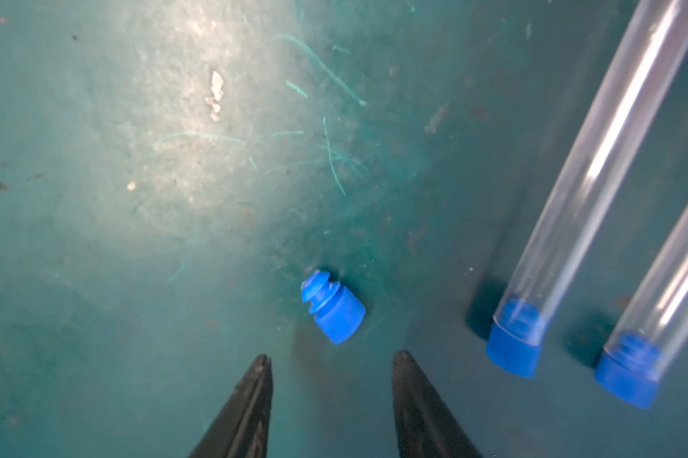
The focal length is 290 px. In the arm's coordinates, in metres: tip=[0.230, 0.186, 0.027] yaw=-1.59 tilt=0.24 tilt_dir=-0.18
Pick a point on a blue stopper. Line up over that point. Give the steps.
Blue stopper: at (338, 312)
Where the gripper would land: (325, 337)
Error right in the picture ≈ 0.005 m
Error up in the picture ≈ 0.013 m
Picture right, in the arm's axes = (cos(yaw), sin(yaw)) = (cos(-1.59), sin(-1.59)) = (-0.019, -1.000)
Picture up, in the arm's axes = (-sin(yaw), cos(yaw)) = (1.000, -0.019)
Move = error right · picture right + error up · picture up = 0.005 · (-0.019, -1.000) + 0.013 · (1.000, -0.019) = (0.013, -0.005) m
Goal = tip + move = (0.230, 0.186) + (0.013, -0.005) = (0.243, 0.181) m
Distance to move = √(0.013² + (-0.005)²) = 0.014 m
Already lined up (within 0.02 m)? 0.014 < 0.02, so yes
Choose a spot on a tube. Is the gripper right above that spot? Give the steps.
Tube: at (509, 339)
Where the gripper would land: (325, 337)
Error right in the picture ≈ 0.064 m
Error up in the picture ≈ 0.006 m
Picture right, in the arm's axes = (cos(yaw), sin(yaw)) = (cos(-1.59), sin(-1.59)) = (-0.019, -1.000)
Picture up, in the arm's axes = (-sin(yaw), cos(yaw)) = (1.000, -0.019)
Move = error right · picture right + error up · picture up = 0.064 · (-0.019, -1.000) + 0.006 · (1.000, -0.019) = (0.005, -0.064) m
Goal = tip + move = (0.230, 0.186) + (0.005, -0.064) = (0.235, 0.122) m
Distance to move = √(0.005² + (-0.064)²) = 0.064 m
Lined up (within 0.02 m)? 0.064 ≥ 0.02, so no
